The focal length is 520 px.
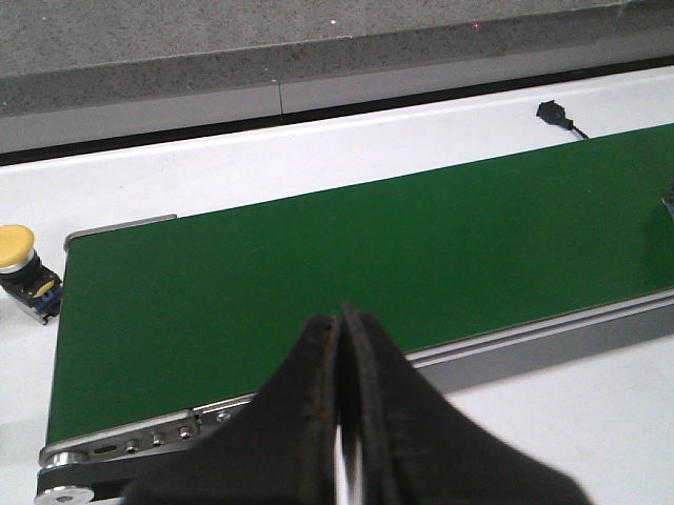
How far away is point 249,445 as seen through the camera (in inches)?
2.61

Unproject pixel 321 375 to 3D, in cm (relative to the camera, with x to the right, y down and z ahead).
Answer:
(-0.3, 2.5, 8.8)

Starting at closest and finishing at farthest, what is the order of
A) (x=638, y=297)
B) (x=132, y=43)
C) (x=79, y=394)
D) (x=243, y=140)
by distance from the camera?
(x=79, y=394) → (x=638, y=297) → (x=132, y=43) → (x=243, y=140)

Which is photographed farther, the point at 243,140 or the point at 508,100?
the point at 508,100

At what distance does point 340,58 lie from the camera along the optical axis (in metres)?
0.522

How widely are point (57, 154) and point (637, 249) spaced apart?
0.531 meters

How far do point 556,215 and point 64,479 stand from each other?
345 millimetres

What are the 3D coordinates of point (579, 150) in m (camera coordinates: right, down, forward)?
(0.197, -0.064, 0.424)

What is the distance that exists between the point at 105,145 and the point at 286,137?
18.8 centimetres

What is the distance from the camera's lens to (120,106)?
0.511 m

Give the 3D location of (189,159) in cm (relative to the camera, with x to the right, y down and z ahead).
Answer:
(-15.2, -7.1, 52.7)

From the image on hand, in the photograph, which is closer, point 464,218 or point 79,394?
point 79,394

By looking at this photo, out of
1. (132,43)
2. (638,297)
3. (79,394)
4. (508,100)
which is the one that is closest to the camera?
(79,394)

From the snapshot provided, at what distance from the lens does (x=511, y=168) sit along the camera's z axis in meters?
0.411

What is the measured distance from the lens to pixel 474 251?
35.5 cm

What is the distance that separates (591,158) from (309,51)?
275mm

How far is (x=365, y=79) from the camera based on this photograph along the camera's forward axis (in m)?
0.553

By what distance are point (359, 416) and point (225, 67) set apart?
0.468m

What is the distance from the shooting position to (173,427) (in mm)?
282

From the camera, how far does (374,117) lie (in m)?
0.571

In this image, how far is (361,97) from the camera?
572 mm

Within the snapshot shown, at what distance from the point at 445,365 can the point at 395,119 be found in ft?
1.042

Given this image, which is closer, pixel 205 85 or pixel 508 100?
pixel 205 85
